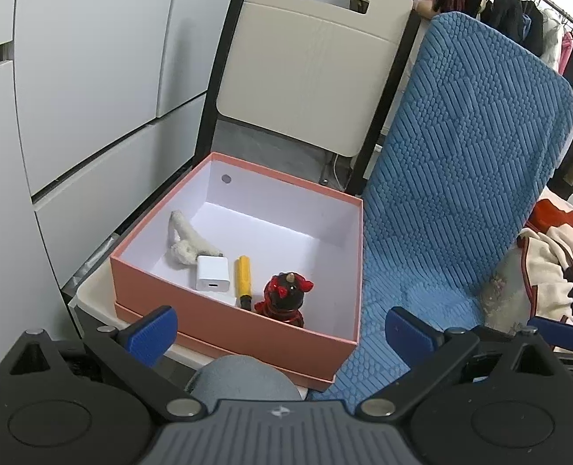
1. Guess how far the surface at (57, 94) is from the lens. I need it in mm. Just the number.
365
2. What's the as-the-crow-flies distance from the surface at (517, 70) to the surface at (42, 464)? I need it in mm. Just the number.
714
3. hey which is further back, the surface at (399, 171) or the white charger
surface at (399, 171)
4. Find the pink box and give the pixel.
(235, 322)
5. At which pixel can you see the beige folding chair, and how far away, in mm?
(310, 54), 547 millimeters
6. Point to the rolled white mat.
not in this picture
